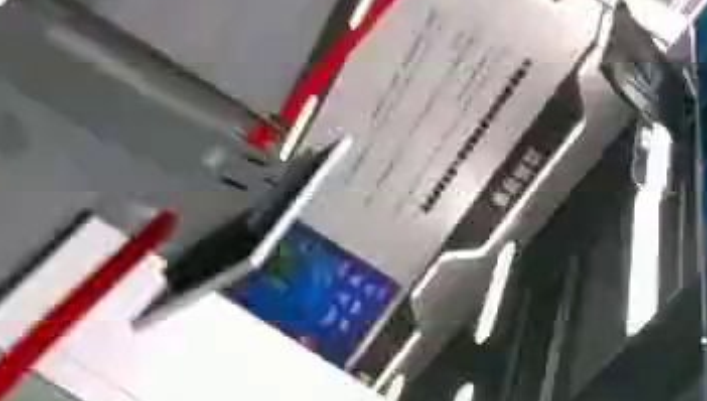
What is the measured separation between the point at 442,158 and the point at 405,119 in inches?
15.95

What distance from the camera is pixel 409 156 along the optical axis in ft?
22.405

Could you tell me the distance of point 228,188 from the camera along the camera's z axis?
1544mm

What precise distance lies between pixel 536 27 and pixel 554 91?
482 mm

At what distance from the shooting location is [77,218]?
388.5 cm

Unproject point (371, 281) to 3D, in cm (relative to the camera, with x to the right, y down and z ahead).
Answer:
(13.9, 65.2, 695.4)

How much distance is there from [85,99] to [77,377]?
1932mm

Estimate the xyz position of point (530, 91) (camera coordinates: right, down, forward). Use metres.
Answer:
(1.296, -0.790, 6.520)

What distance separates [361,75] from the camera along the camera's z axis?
6799 millimetres

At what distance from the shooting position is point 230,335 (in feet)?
12.274

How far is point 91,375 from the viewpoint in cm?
327.7

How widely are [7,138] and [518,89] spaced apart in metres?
5.323

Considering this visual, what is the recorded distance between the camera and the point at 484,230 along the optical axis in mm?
6749

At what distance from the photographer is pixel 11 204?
3166 mm

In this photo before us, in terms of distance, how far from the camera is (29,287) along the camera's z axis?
3.565 meters

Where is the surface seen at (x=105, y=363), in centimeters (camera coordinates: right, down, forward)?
(-97.1, 64.1, 334.8)
